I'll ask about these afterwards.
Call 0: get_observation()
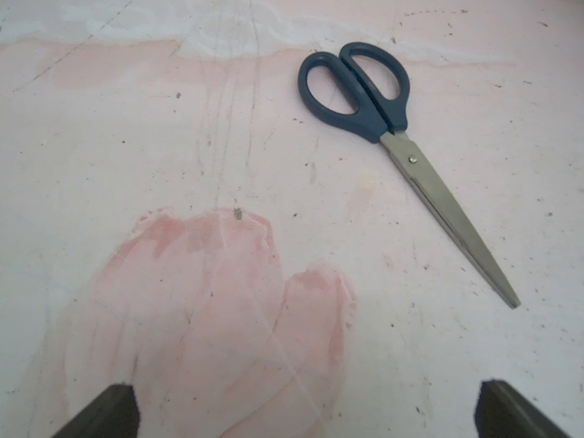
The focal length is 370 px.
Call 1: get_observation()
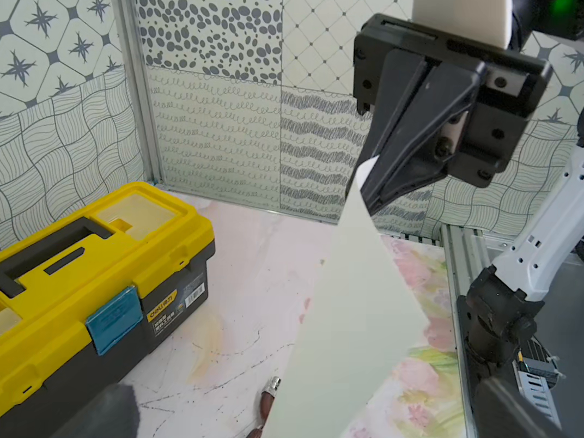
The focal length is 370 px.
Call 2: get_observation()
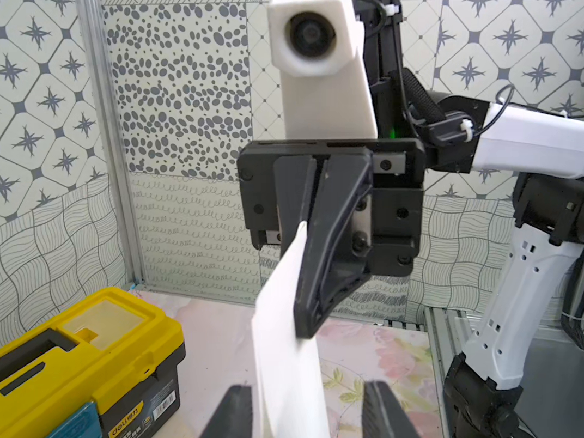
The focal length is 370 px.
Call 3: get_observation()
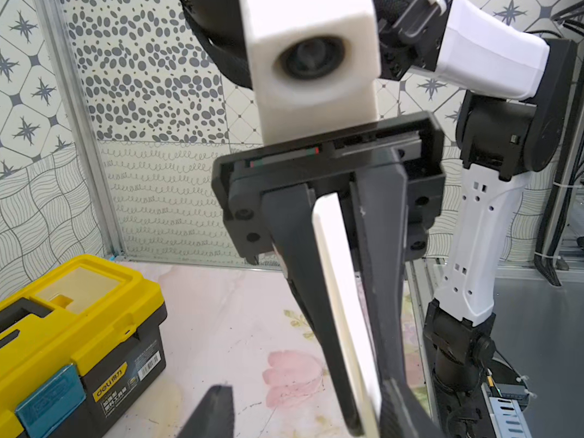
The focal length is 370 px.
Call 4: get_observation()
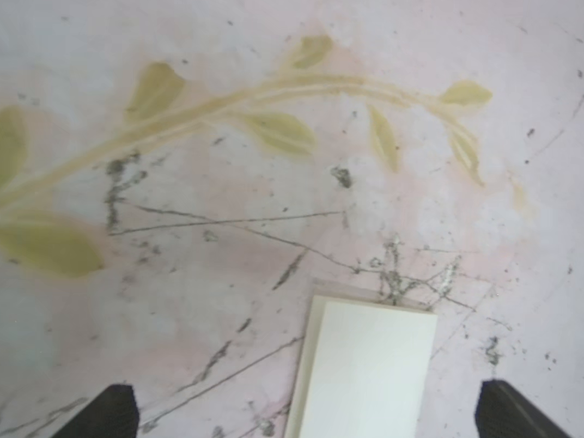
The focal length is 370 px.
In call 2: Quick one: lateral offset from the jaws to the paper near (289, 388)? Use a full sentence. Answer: Laterally, the paper near (289, 388) lies away from the gripper tips by 0.006 metres left.
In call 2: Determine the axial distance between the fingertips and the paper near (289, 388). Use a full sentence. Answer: Counting only the direction the gripper points, the paper near (289, 388) is ahead of the jaw tips by 0.016 metres.
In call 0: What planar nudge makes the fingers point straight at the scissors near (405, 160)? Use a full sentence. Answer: Pointing the fingers straight at the scissors near (405, 160) calls for a shift of 0.053 metres right and 0.015 metres up.
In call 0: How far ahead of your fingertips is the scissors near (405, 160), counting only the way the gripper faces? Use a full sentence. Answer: Counting only the direction the gripper points, the scissors near (405, 160) is ahead of the jaw tips by 0.122 metres.
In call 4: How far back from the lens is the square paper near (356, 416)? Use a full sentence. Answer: The square paper near (356, 416) appears at a camera distance of 0.148 metres.
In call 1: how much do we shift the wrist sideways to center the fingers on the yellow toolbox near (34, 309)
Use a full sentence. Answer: Measured left/right from the fingertips, the yellow toolbox near (34, 309) sits 0.293 metres left.
